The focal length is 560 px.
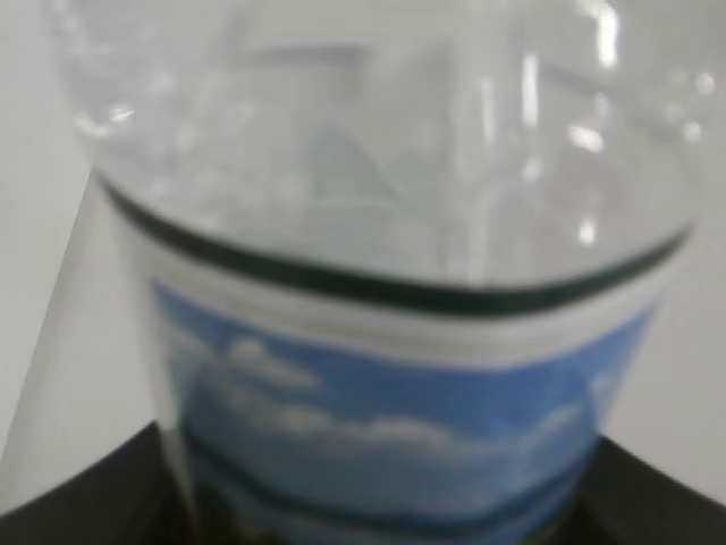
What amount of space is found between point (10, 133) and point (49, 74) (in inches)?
2.69

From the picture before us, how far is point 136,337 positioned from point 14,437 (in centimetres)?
9.7

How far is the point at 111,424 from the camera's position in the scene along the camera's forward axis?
379 mm

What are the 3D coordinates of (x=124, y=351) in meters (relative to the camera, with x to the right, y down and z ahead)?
(-0.173, 0.071, 0.402)

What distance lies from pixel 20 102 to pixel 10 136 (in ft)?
0.090

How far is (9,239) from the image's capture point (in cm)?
36.6

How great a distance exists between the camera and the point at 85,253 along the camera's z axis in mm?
435

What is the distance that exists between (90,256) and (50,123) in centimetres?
10.2

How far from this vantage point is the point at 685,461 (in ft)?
1.057

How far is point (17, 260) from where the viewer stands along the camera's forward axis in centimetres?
37.4

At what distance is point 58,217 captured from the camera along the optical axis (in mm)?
424

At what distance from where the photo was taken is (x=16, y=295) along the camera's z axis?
0.373 metres

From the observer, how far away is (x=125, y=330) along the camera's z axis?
0.410 meters

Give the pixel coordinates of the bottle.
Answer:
[398,285]

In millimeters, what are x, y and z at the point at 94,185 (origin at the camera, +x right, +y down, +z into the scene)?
(-218, -54, 452)
